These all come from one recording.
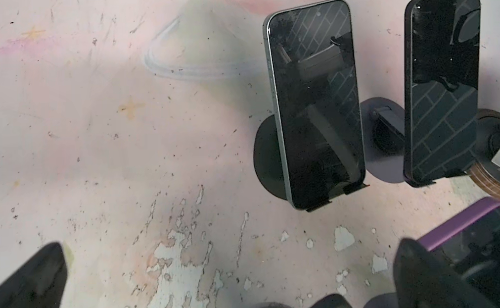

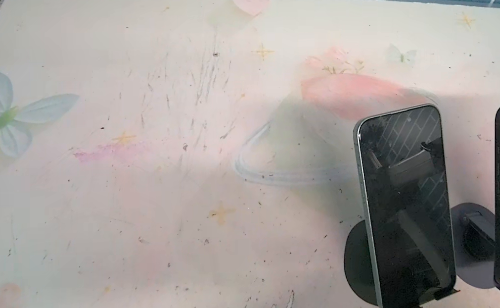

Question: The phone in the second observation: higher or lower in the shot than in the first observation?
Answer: lower

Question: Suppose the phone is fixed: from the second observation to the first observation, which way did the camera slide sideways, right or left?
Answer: right

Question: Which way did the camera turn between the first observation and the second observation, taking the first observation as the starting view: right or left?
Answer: left

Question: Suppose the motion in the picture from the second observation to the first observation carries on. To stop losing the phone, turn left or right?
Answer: left

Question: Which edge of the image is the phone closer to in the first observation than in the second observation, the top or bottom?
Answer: top

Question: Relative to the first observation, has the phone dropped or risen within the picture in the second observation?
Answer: dropped

